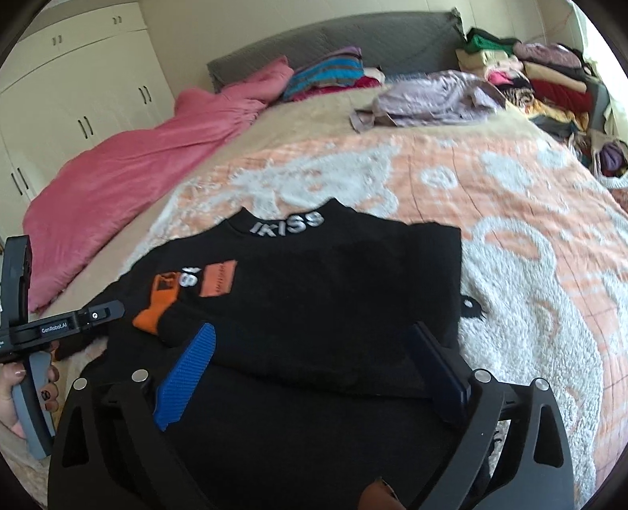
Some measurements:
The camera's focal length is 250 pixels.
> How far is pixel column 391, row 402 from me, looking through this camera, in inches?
5.2in
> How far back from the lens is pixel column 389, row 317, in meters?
0.178m
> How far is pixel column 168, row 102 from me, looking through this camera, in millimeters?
2001mm
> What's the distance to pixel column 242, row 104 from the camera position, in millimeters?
1109mm
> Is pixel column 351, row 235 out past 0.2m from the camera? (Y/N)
Y
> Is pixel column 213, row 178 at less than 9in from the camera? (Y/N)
N
